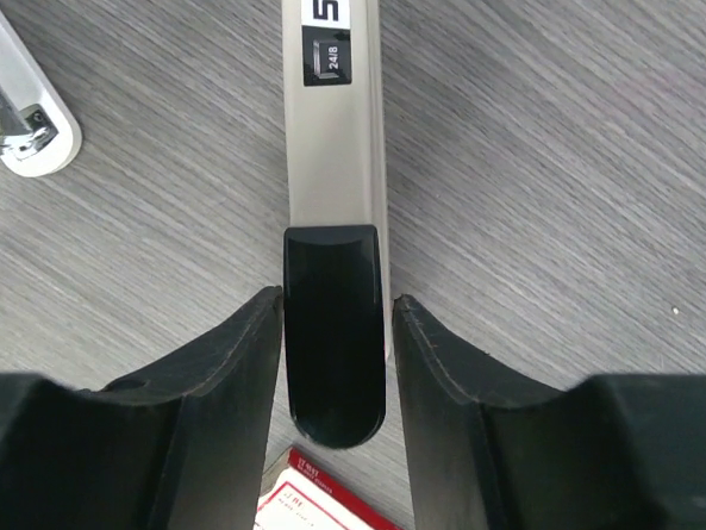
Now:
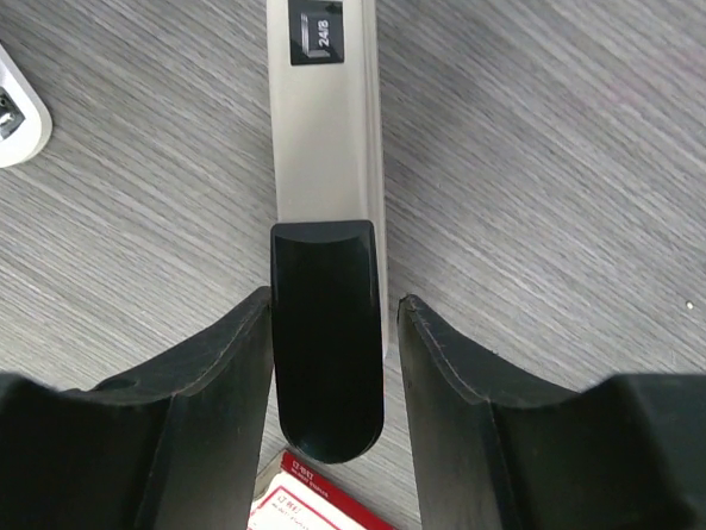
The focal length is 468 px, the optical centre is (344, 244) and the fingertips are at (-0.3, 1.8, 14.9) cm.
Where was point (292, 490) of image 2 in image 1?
[298, 485]
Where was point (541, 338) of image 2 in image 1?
[535, 341]
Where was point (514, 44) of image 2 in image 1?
[507, 67]
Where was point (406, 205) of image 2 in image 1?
[408, 214]
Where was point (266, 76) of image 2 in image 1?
[280, 96]
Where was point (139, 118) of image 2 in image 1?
[162, 133]
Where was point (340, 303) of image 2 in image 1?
[346, 302]
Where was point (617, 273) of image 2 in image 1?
[606, 279]
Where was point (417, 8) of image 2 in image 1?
[418, 35]
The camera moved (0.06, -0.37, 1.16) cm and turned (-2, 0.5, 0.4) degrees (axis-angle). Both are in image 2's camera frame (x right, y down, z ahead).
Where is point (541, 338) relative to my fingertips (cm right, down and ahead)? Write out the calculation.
In image 1: (535, 341)
Lens distortion: small
With the camera's turn undone = (535, 341) rotated by (2, -0.5, -0.4) degrees = (530, 322)
Disparity in y = 322 - 338 = -16 px
Pixels from centre = 322 - 244 = 78 px
Depth = (focal length * move down - pixels from centre * move ahead) / disparity = (468 * (-0.37) - 78 * 1.16) / (-16) = (-173.16 - 90.48) / (-16) = -263.64 / (-16) = 16.5 cm
Right of the camera = (x - centre x) * depth / focal length = (541 - 344) * 16.5 / 468 = 6.9 cm
Down from the camera = (y - centre y) * depth / focal length = (338 - 244) * 16.5 / 468 = 3.3 cm
From the fingertips = (right, down, depth) - fingertips = (6.9, 3.3, 16.5) - (-0.3, 1.8, 14.9) = (7.2, 1.5, 1.6) cm
Between the fingers? no
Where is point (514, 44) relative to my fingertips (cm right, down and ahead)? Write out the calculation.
In image 1: (507, 67)
Lens distortion: small
With the camera's turn undone = (507, 67) rotated by (2, -0.5, -0.4) degrees = (503, 47)
Disparity in x = 503 - 514 = -11 px
Pixels from centre = 503 - 344 = 159 px
Depth = (focal length * move right - pixels from centre * move ahead) / disparity = (468 * 0.06 - 159 * 1.16) / (-11) = (28.08 - 184.44) / (-11) = -156.36 / (-11) = 14.2 cm
Right of the camera = (x - centre x) * depth / focal length = (514 - 344) * 14.2 / 468 = 5.2 cm
Down from the camera = (y - centre y) * depth / focal length = (44 - 244) * 14.2 / 468 = -6.1 cm
From the fingertips = (right, down, depth) - fingertips = (5.2, -6.1, 14.2) - (-0.3, 1.8, 14.9) = (5.5, -7.9, -0.7) cm
Between the fingers? no
